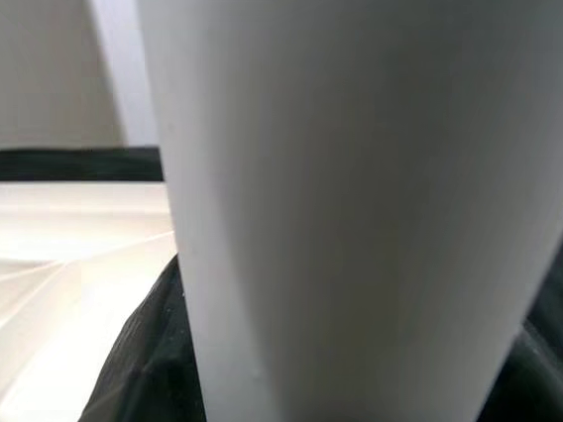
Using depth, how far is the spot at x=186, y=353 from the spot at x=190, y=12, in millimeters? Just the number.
47
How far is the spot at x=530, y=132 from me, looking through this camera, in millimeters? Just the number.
44
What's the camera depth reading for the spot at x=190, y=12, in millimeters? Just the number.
40
